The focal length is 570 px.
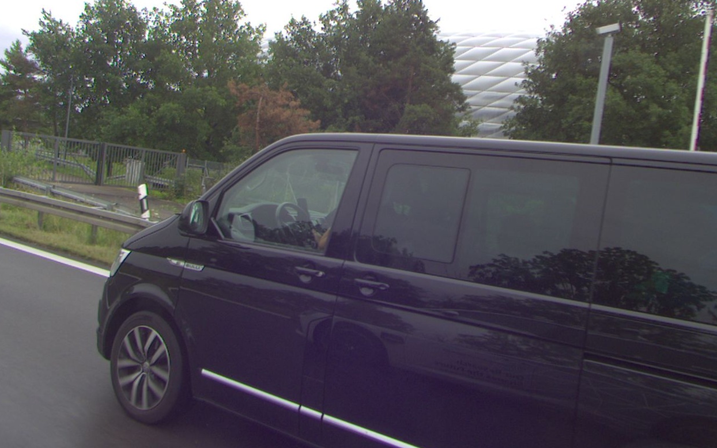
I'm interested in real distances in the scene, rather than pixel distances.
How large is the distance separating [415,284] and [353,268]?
379mm

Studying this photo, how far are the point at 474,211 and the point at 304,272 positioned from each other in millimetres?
878

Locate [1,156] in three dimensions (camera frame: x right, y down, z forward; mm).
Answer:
(-11384, -2060, 18203)

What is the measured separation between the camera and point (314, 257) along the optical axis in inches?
117

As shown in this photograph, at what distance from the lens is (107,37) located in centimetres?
4045

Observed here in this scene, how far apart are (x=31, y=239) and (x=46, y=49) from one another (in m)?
33.9

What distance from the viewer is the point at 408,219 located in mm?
4541

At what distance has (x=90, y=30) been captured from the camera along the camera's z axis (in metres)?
37.9

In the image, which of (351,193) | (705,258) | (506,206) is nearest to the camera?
(705,258)

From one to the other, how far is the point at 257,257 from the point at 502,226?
141cm

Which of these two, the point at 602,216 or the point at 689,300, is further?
the point at 602,216

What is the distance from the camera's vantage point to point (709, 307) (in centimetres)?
202

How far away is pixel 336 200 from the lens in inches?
119

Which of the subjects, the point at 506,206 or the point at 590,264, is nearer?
the point at 590,264

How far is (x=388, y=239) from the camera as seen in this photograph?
3602mm

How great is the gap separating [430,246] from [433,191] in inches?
36.0

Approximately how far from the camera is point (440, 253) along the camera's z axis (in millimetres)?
2810

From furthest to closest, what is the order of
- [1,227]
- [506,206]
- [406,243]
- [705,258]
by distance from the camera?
[1,227] → [406,243] → [506,206] → [705,258]

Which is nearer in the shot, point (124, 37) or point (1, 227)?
point (1, 227)

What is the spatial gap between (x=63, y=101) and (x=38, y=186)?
97.3 feet

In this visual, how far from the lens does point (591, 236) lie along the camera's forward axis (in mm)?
2323

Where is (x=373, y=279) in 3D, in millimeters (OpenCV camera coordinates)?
(72, 259, 2778)

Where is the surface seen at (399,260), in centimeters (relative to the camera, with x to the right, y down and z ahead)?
(25, 21, 337)
